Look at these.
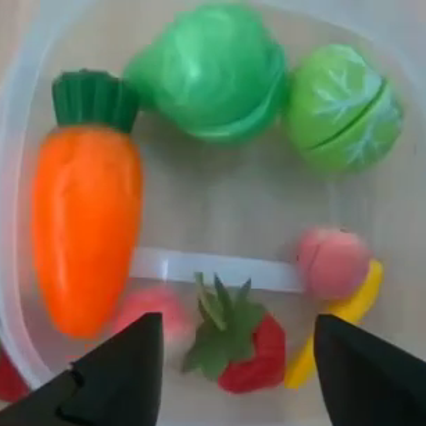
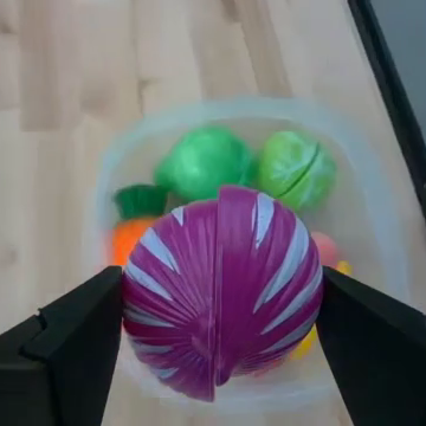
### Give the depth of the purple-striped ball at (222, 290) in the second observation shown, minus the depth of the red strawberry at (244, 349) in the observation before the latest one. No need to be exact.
-6 centimetres

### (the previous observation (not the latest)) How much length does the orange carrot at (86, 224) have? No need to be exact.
roughly 9 centimetres

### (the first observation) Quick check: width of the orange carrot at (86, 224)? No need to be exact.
roughly 4 centimetres

